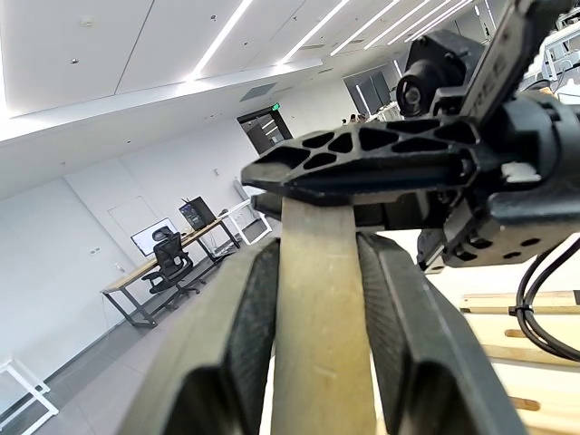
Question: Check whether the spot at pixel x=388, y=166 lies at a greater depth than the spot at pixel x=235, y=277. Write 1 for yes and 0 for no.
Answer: 1

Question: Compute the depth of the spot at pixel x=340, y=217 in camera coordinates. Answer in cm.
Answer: 9.0

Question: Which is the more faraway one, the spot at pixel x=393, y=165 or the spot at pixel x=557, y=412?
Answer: spot at pixel x=557, y=412

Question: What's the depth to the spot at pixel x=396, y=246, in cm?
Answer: 7.8

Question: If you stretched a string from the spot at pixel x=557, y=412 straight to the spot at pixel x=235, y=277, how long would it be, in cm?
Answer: 32.4

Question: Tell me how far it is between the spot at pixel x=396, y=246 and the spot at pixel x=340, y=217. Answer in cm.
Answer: 2.1

